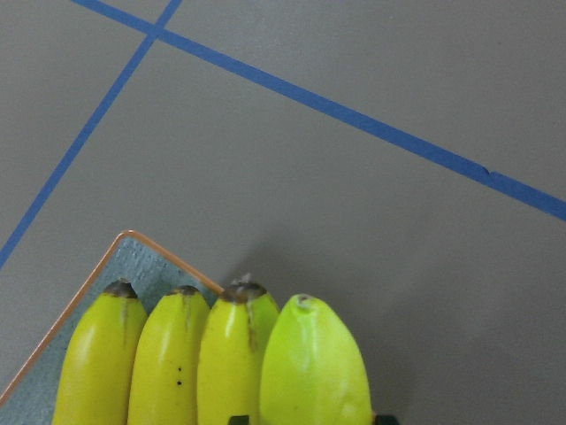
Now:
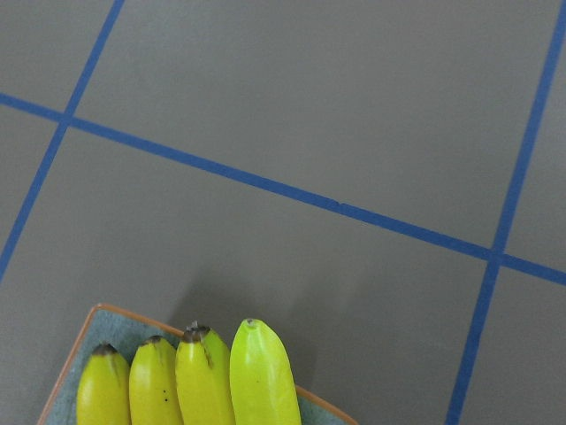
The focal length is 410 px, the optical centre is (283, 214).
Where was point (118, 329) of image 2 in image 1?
[146, 270]
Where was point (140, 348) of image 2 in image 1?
[164, 297]
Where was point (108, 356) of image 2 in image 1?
[122, 299]
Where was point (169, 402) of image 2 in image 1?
[182, 387]
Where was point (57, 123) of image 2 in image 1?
[145, 34]
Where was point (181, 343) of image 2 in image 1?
[219, 302]
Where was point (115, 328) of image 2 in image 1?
[142, 266]
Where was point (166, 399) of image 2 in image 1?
[179, 382]
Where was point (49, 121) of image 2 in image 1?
[138, 32]
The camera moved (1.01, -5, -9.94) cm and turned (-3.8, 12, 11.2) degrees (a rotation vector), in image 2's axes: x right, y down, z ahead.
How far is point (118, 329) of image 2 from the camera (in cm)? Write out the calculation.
Match in image 1: (146, 270)
Lens distortion: small
With the camera's turn undone = (146, 270) rotated by (3.8, -12, -11.2) degrees = (57, 283)
Disparity in x = 57 - 118 = -61 px
Pixels from centre = 57 - 283 = -226 px
Depth = (focal length * move right - pixels from centre * move ahead) / disparity = (410 * 1.01 - (-226) * (-9.94)) / (-61) = (414.1 - 2246.44) / (-61) = -1832.34 / (-61) = 30.0 cm
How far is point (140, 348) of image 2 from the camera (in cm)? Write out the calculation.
Match in image 1: (164, 297)
Lens distortion: small
With the camera's turn undone = (164, 297) rotated by (3.8, -12, -11.2) degrees = (84, 307)
Disparity in x = 84 - 140 = -56 px
Pixels from centre = 84 - 283 = -199 px
Depth = (focal length * move right - pixels from centre * move ahead) / disparity = (410 * 1.01 - (-199) * (-9.94)) / (-56) = (414.1 - 1978.06) / (-56) = -1563.96 / (-56) = 27.9 cm
